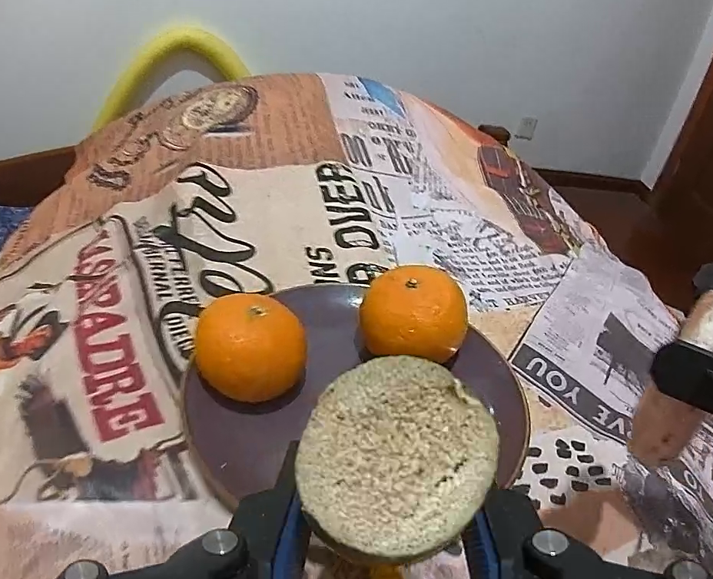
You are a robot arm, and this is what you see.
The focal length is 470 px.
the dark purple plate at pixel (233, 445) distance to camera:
0.225m.
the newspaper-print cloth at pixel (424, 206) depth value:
0.482m.
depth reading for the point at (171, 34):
1.108m.
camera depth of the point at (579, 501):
0.226m.
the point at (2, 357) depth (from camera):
0.242m.
